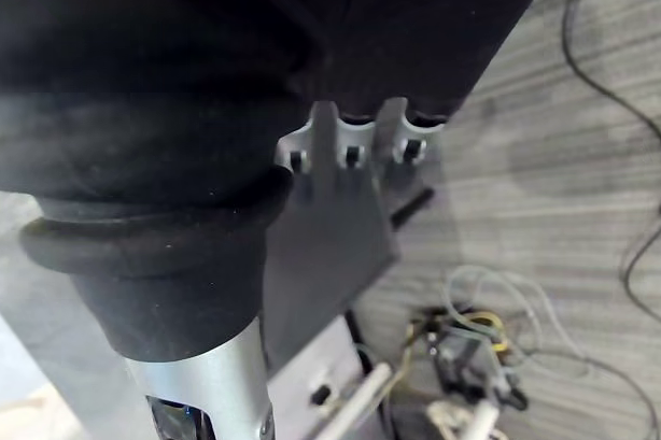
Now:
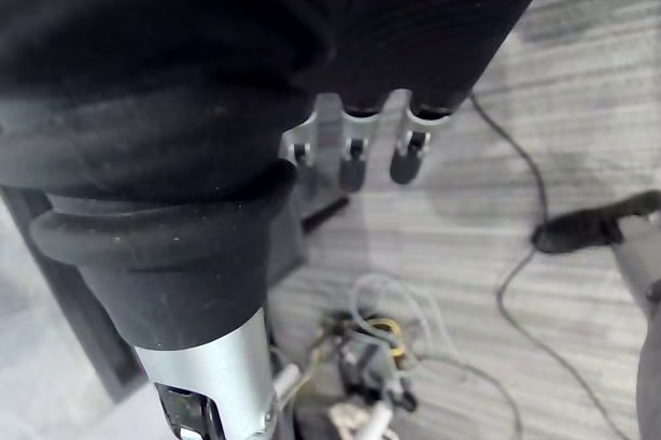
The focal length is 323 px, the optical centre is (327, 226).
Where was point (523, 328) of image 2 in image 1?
[657, 313]
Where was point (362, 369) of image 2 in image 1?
[461, 366]
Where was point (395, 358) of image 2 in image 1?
[498, 354]
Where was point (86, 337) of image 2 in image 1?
hidden
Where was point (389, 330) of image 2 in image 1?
[489, 324]
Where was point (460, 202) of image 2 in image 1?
[566, 179]
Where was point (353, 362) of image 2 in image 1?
[450, 358]
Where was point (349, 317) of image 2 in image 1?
[443, 313]
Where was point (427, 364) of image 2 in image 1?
[538, 358]
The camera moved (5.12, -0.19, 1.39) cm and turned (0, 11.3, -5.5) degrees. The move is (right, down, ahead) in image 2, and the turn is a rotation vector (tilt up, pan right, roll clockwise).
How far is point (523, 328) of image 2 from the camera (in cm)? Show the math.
Same point in image 1: (657, 313)
Lens distortion: too large to triangulate
Estimated depth ≈ 65.6 cm
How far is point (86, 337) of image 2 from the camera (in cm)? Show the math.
Same point in image 1: hidden, so can't triangulate
Estimated depth ≈ 30.5 cm
